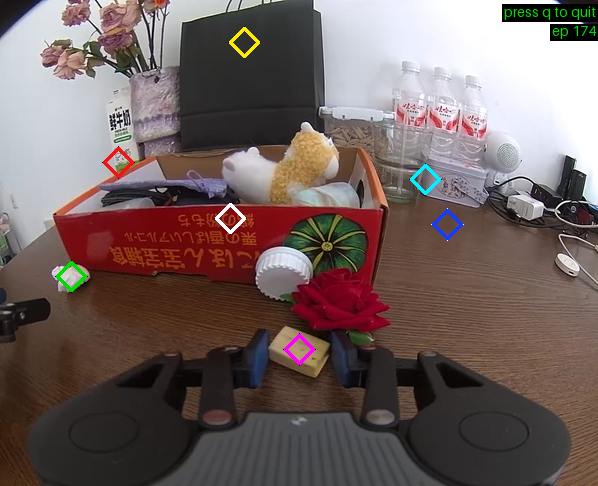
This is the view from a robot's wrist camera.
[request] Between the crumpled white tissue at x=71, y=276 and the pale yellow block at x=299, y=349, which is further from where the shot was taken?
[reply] The crumpled white tissue.
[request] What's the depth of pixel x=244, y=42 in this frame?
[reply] 33.5 cm.
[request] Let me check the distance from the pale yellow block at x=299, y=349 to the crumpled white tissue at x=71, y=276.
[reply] 23.7 cm.
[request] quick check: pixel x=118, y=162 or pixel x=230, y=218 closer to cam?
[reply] Pixel x=230, y=218.
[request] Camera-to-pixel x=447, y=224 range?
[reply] 31.9 cm.
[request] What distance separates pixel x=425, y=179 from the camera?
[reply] 39.0 cm.
